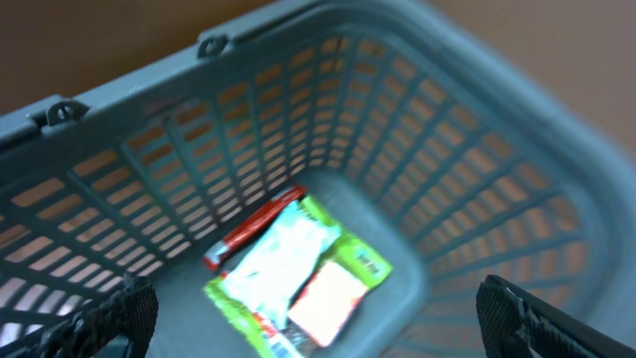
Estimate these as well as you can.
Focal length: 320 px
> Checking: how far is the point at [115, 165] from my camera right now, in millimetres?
231 mm
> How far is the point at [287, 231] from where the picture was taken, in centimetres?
37.3 cm
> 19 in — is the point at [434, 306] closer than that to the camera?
Yes
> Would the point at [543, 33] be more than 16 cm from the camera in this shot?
Yes
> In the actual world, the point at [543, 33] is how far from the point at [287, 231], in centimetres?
39.0 cm
